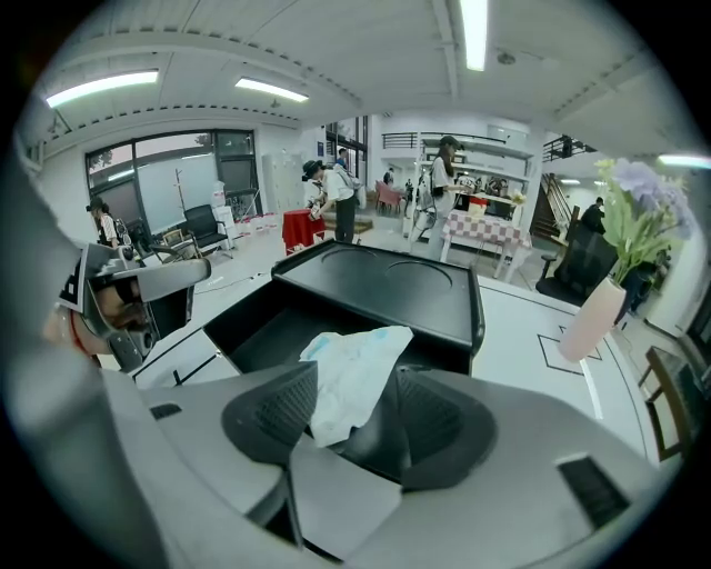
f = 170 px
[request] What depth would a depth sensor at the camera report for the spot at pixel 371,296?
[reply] Estimated at 16 cm.
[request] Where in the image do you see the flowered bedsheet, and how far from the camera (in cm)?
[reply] The camera can't see the flowered bedsheet from here.
